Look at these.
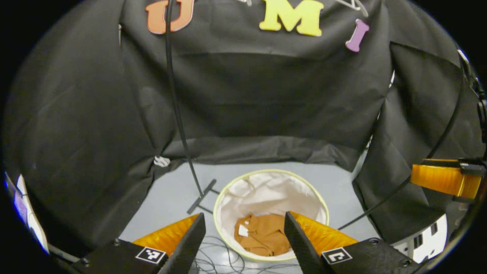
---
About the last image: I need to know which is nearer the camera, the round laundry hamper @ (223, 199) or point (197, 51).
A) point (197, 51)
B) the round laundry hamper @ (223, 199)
B) the round laundry hamper @ (223, 199)
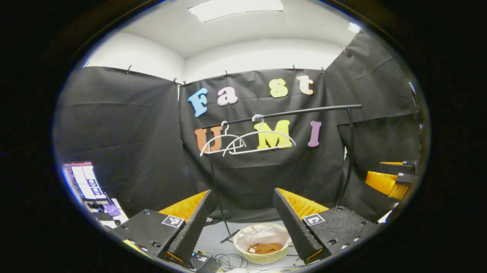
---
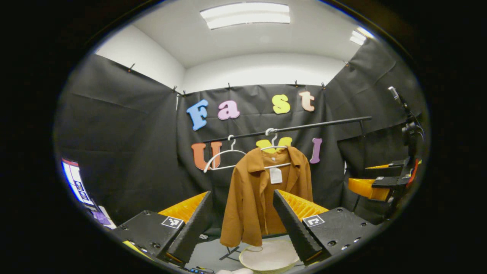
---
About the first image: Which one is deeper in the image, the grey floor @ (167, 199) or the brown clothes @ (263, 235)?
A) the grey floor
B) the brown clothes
A) the grey floor
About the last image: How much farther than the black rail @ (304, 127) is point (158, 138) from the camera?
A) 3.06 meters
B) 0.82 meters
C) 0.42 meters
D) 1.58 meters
C) 0.42 meters
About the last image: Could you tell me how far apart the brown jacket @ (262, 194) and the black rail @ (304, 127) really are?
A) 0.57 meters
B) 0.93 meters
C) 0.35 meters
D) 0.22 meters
C) 0.35 meters
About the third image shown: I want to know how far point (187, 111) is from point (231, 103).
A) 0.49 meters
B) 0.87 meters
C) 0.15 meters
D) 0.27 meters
A) 0.49 meters
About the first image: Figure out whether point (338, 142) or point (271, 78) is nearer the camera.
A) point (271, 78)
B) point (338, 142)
A) point (271, 78)
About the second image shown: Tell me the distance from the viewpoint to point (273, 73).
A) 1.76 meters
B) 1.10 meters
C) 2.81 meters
B) 1.10 meters
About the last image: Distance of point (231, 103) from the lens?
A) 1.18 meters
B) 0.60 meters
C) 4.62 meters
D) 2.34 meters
A) 1.18 meters
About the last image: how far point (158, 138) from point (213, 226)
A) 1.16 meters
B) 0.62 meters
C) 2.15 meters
A) 1.16 meters
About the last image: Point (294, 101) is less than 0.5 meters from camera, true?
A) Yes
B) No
B) No
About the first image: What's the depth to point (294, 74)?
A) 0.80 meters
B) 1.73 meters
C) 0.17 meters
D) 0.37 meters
A) 0.80 meters
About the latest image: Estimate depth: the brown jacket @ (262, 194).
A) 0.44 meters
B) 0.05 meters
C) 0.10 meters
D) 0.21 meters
A) 0.44 meters
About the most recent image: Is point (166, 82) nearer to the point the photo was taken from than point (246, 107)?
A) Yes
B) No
B) No
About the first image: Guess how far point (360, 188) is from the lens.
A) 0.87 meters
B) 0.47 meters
A) 0.87 meters
